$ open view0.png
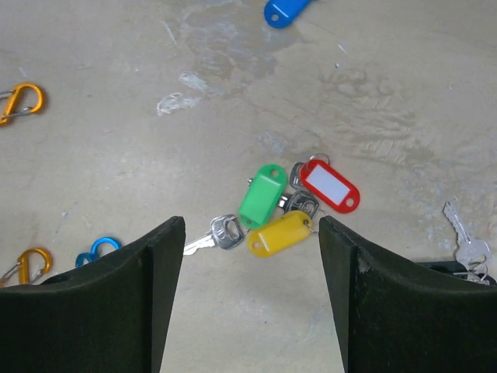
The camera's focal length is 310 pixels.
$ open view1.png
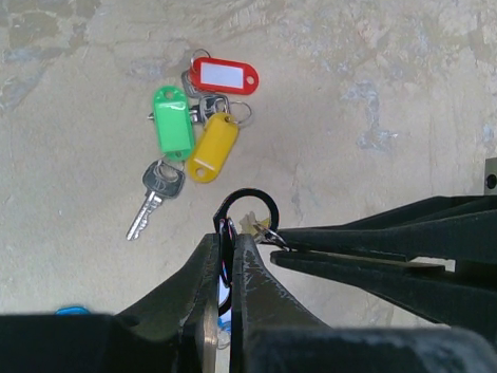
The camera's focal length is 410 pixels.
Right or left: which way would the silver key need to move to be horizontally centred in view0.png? Left.
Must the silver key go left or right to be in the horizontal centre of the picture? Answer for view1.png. Right.
